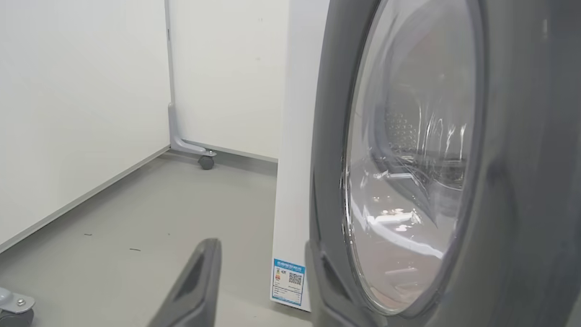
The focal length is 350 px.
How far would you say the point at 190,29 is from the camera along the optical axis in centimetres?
116.6

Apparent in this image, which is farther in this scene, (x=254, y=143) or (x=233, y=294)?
(x=254, y=143)

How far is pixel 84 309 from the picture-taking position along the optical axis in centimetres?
56.0

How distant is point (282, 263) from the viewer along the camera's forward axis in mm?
643

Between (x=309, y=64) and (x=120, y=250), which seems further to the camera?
(x=120, y=250)

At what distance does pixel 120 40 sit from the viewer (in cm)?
99.4

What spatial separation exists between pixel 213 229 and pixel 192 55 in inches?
24.78

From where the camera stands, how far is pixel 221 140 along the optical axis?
4.144 ft

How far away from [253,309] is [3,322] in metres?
0.410

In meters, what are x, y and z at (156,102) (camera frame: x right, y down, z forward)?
(-0.443, -0.201, 1.185)

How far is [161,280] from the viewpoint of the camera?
0.661 metres

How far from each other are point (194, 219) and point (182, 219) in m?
0.033

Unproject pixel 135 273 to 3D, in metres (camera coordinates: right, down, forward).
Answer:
(-0.307, 0.218, 0.665)

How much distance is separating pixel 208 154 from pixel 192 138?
11.3 cm

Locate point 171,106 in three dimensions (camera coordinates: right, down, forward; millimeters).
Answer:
(-422, -200, 1274)

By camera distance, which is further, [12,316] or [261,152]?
[261,152]

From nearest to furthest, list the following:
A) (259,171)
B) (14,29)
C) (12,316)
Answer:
1. (12,316)
2. (14,29)
3. (259,171)

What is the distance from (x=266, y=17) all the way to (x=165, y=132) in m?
0.514

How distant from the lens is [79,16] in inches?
34.18

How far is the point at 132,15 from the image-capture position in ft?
3.356

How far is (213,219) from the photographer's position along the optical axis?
0.896 metres

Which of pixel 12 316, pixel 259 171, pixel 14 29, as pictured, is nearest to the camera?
pixel 12 316

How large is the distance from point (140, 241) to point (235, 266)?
226 millimetres
